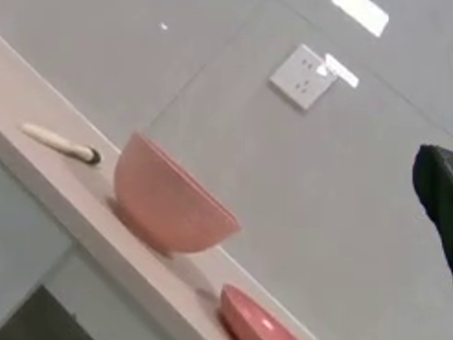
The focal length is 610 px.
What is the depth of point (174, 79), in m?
1.08
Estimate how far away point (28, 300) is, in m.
0.52
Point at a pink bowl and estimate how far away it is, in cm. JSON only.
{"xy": [166, 206], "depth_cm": 55.6}
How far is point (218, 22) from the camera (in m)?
1.07
